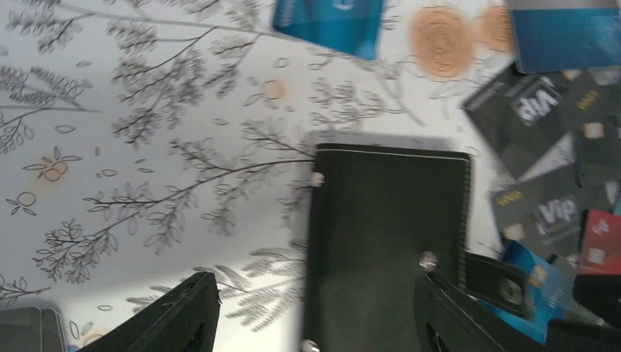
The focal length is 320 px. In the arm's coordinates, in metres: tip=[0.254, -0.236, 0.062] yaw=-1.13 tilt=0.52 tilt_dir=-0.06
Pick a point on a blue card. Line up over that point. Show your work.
Blue card: at (337, 23)
Going straight down, the gripper lands at: (287, 251)
Error right in the picture ≈ 0.025 m
Error up in the picture ≈ 0.109 m
Picture right, in the arm's axes = (cos(yaw), sin(yaw)) = (cos(-1.13), sin(-1.13)) = (0.427, -0.904)
Picture up, in the arm's axes = (-sin(yaw), cos(yaw)) = (0.904, 0.427)
Move = error right × picture right + error up × picture up = 0.025 × (0.427, -0.904) + 0.109 × (0.904, 0.427) = (0.109, 0.024) m
New position = tip + move = (0.254, -0.236) + (0.109, 0.024) = (0.363, -0.212) m
Length of the move = √(0.109² + 0.024²) = 0.112 m
Lined up to begin with (within 0.02 m)? 0.112 ≥ 0.02, so no
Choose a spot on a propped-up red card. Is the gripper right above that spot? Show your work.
Propped-up red card: at (600, 253)
Going straight down, the gripper lands at: (287, 251)
Error right in the picture ≈ 0.192 m
Error up in the picture ≈ -0.014 m
Picture right, in the arm's axes = (cos(yaw), sin(yaw)) = (cos(-1.13), sin(-1.13)) = (0.427, -0.904)
Picture up, in the arm's axes = (-sin(yaw), cos(yaw)) = (0.904, 0.427)
Move = error right × picture right + error up × picture up = 0.192 × (0.427, -0.904) + (-0.014) × (0.904, 0.427) = (0.069, -0.180) m
New position = tip + move = (0.254, -0.236) + (0.069, -0.180) = (0.323, -0.416) m
Length of the move = √(0.069² + (-0.180)²) = 0.193 m
Lined up (within 0.02 m)? 0.193 ≥ 0.02, so no
